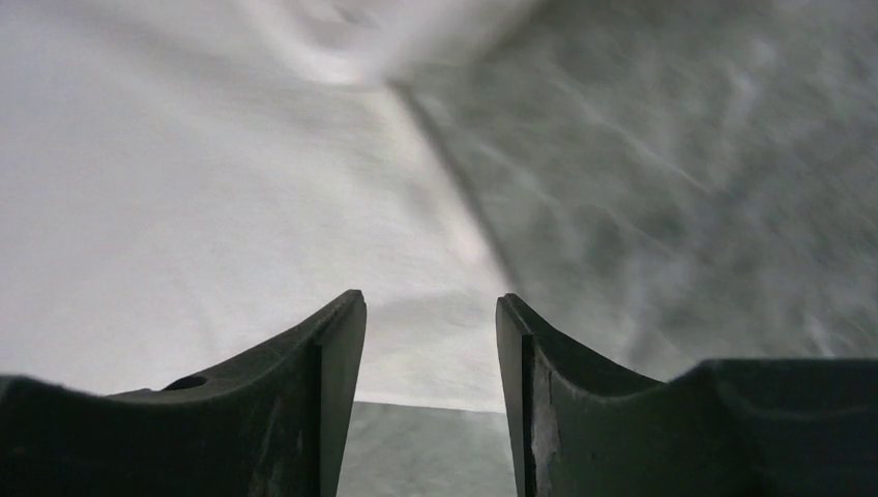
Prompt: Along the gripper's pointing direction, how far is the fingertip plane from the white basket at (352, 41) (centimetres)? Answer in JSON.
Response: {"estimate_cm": 9.4}

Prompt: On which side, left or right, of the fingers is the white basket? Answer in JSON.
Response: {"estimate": "left"}

